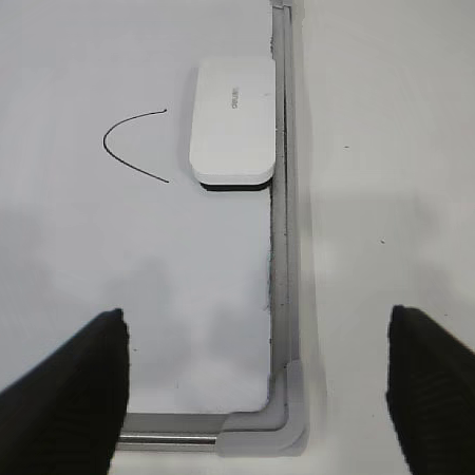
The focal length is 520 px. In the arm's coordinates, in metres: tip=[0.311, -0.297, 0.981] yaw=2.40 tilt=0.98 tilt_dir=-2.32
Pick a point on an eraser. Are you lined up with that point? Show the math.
Eraser: pixel (231, 124)
Going straight down, the gripper lands at: (248, 465)
Gap right in the image ~ -0.011 m
Gap up in the image ~ 0.230 m
Image right, in the arm's axes = (cos(yaw), sin(yaw)) = (cos(2.40), sin(2.40)) = (-0.737, 0.675)
Image up, in the arm's axes = (-sin(yaw), cos(yaw)) = (-0.675, -0.737)
Move = gap right * image right + gap up * image up = -0.011 * (-0.737, 0.675) + 0.230 * (-0.675, -0.737) = (-0.147, -0.177) m
Target = tip + move = (0.311, -0.297) + (-0.147, -0.177) = (0.164, -0.474) m
Length of the move = sqrt((-0.147)**2 + (-0.177)**2) = 0.230 m
Lined up (within 0.02 m)? 0.230 >= 0.02, so no
